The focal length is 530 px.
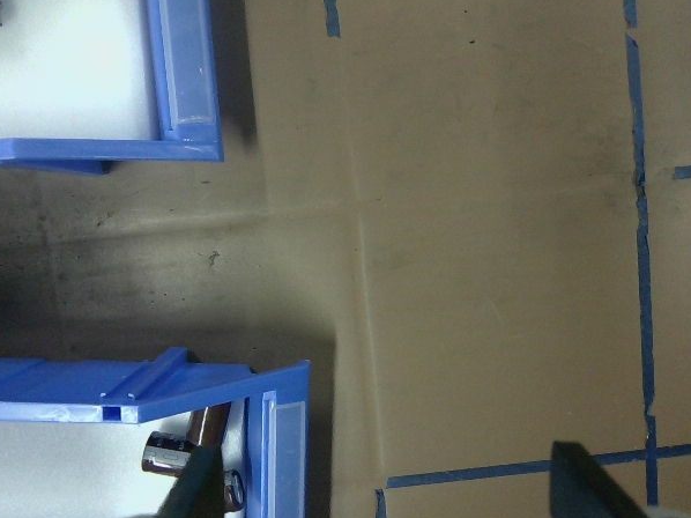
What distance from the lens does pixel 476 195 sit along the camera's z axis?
1.428ft

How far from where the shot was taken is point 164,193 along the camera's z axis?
0.431 metres

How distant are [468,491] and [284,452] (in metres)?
0.179

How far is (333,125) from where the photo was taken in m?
0.428

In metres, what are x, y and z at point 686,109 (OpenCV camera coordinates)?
(0.276, -0.121, 0.431)

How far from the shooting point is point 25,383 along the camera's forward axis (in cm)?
35.7

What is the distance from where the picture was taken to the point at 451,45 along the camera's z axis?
0.424 m

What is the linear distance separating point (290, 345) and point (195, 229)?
0.402 feet

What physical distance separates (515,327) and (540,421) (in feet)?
0.278

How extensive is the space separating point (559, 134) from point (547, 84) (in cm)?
4.1

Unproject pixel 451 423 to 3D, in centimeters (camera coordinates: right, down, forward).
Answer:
(9.0, 14.0, 45.3)

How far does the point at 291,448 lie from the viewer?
385 millimetres

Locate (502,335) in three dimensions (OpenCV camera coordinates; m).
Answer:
(0.131, 0.064, 0.446)

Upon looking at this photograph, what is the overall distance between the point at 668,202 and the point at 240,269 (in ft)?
1.166

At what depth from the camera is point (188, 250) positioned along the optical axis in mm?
436

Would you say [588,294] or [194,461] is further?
[588,294]

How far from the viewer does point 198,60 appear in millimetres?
351

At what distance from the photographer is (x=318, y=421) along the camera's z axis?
0.451m

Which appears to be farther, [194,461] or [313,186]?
[313,186]

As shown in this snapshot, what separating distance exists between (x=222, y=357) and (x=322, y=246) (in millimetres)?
125

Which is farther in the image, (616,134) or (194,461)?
(616,134)
